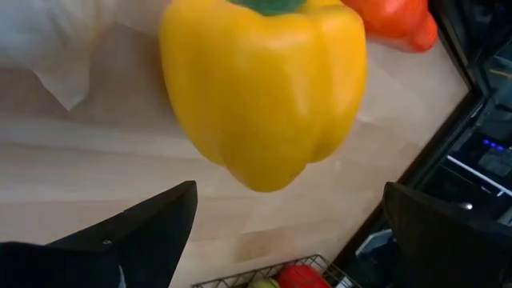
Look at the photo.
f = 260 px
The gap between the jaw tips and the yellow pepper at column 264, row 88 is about 4.9 cm.
